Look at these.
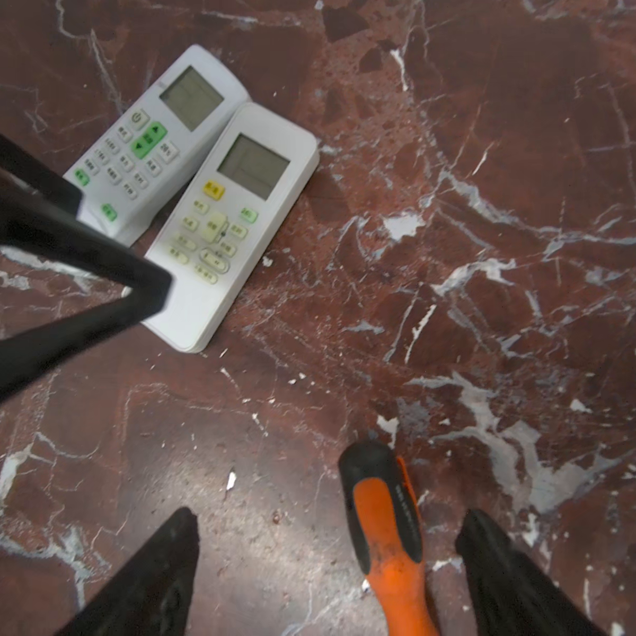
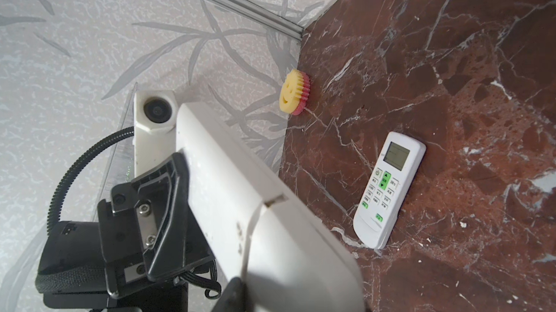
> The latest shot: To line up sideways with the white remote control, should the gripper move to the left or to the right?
right
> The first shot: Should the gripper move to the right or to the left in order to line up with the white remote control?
left
